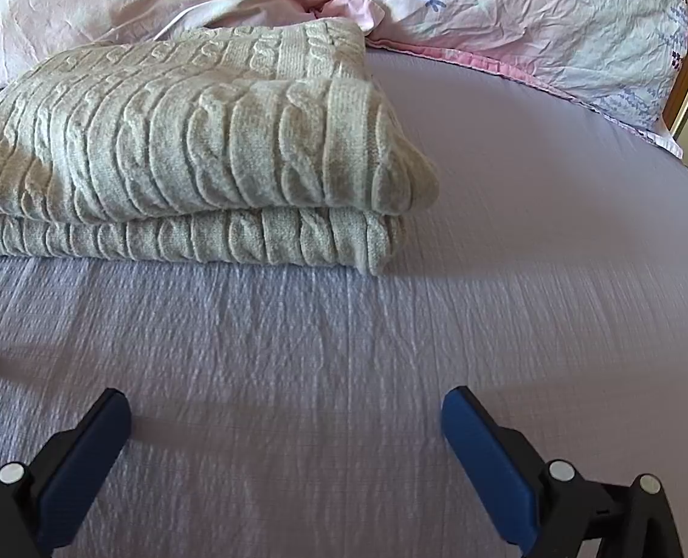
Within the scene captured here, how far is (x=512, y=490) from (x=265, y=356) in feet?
0.292

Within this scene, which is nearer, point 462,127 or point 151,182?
point 151,182

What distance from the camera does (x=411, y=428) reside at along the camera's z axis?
4.57 inches

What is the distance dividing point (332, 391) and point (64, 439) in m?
0.084

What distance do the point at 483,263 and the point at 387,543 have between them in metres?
0.123

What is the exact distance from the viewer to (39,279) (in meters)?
0.126

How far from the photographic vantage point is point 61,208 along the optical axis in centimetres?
10.3

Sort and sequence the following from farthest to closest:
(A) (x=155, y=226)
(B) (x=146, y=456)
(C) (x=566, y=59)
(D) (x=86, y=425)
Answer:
1. (C) (x=566, y=59)
2. (A) (x=155, y=226)
3. (B) (x=146, y=456)
4. (D) (x=86, y=425)

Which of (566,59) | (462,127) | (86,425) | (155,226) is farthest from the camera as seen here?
(566,59)

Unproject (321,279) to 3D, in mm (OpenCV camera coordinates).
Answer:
(-9, 0, 145)

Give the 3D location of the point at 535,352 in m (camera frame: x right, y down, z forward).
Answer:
(0.082, 0.030, 0.140)

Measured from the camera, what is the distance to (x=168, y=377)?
113mm

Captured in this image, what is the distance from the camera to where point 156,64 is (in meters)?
0.133

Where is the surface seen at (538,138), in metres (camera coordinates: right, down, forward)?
(0.159, -0.111, 0.255)

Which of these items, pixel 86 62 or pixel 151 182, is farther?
pixel 86 62

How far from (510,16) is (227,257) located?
359mm

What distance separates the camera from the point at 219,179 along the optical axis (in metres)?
0.104

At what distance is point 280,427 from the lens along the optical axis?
0.110 metres

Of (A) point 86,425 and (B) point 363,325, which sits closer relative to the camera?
(A) point 86,425

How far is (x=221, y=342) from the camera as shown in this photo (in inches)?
4.89

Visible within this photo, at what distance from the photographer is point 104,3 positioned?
193mm

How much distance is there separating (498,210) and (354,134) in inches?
4.65

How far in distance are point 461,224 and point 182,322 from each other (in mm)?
134
